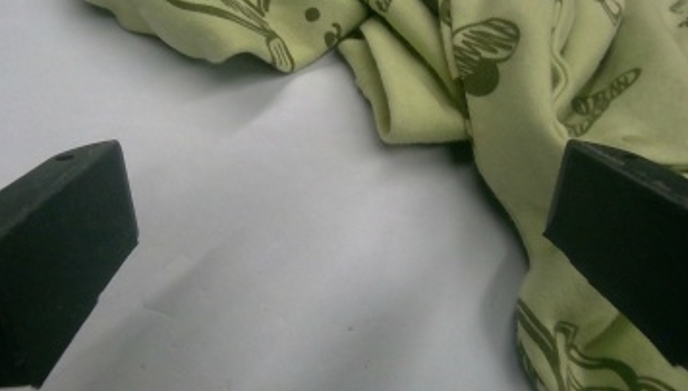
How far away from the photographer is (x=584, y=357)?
0.411 feet

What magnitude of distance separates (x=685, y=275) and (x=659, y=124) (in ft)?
0.334

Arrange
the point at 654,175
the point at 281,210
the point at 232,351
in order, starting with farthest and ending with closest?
the point at 281,210 → the point at 232,351 → the point at 654,175

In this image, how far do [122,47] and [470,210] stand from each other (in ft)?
0.443

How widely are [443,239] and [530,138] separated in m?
0.040

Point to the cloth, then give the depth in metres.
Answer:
[513, 66], 0.126 metres

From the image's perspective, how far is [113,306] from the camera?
0.100 m

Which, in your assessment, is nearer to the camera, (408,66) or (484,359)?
(484,359)

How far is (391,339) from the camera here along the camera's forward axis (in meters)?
0.115

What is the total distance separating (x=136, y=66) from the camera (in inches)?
5.53

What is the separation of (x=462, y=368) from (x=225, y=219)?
7.7cm

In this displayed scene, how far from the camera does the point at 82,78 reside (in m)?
0.132

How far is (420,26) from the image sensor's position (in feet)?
0.482

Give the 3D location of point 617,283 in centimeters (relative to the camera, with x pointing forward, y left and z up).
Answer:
(7.4, -4.6, -1.5)

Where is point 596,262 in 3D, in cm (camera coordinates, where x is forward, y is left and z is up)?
(7.8, -4.5, -1.2)

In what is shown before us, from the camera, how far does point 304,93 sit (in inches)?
6.04

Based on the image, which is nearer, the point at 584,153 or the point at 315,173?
the point at 584,153

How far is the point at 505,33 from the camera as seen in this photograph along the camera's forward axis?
13.2 centimetres
